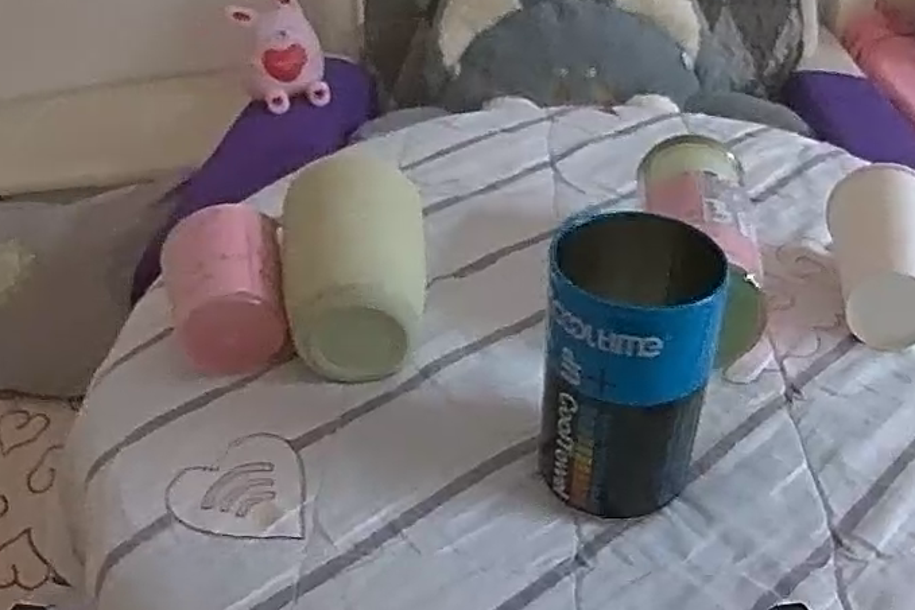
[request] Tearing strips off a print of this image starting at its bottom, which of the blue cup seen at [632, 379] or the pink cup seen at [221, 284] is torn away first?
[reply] The blue cup
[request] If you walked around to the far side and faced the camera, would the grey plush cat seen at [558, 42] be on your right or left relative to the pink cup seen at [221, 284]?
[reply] Left
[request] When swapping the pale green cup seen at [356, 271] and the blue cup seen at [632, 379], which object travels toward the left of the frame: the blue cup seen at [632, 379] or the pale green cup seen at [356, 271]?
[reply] The blue cup
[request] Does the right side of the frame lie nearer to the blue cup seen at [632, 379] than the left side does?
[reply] Yes
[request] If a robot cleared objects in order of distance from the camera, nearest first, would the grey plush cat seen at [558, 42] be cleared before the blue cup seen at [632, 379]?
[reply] No
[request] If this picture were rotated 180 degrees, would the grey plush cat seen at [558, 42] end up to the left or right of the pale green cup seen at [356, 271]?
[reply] Left
